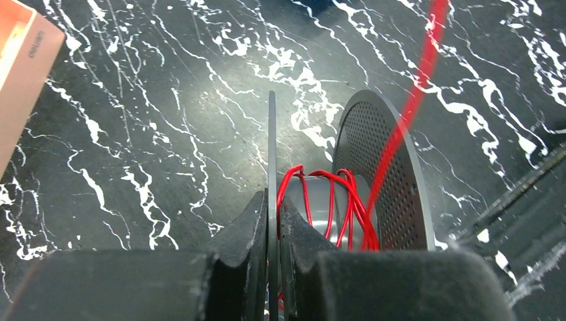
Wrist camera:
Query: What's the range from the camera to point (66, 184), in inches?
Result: 12.4 inches or so.
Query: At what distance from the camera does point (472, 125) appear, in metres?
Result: That's 0.323 metres.
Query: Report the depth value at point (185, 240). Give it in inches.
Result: It's 12.1 inches away.
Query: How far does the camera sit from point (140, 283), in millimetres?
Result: Maybe 31 millimetres.
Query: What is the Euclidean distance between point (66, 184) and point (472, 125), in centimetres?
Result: Just about 45.9 centimetres.
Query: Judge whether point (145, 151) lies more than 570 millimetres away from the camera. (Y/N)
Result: N
